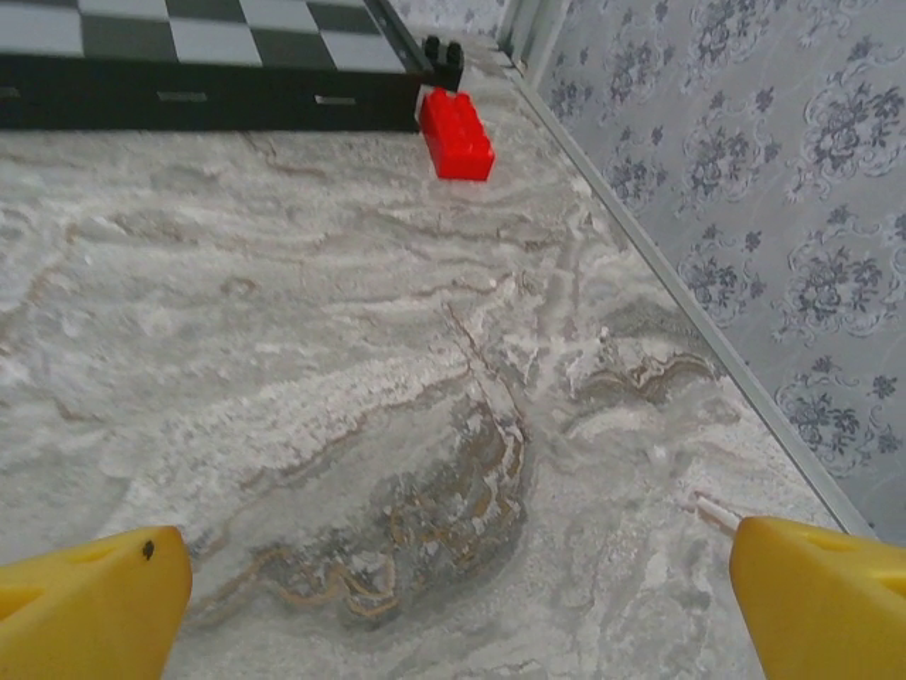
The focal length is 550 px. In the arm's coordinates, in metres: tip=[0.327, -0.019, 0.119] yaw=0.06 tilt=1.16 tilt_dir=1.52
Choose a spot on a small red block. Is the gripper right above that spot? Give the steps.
Small red block: at (456, 136)
Spot straight below the gripper: (383, 668)
Error right in the image: about 0.020 m
Error up in the image: about 0.274 m
Image right, in the arm's axes = (cos(yaw), sin(yaw)) = (cos(0.06), sin(0.06)) = (0.998, 0.060)
Image up, in the arm's axes = (-sin(yaw), cos(yaw)) = (-0.060, 0.998)
Move = error right * image right + error up * image up = 0.020 * (0.998, 0.060) + 0.274 * (-0.060, 0.998) = (0.004, 0.275) m
Target = tip + move = (0.327, -0.019) + (0.004, 0.275) = (0.331, 0.256) m
Distance to move = sqrt(0.004^2 + 0.275^2) = 0.275 m
Lined up (within 0.02 m)? 0.275 >= 0.02, so no
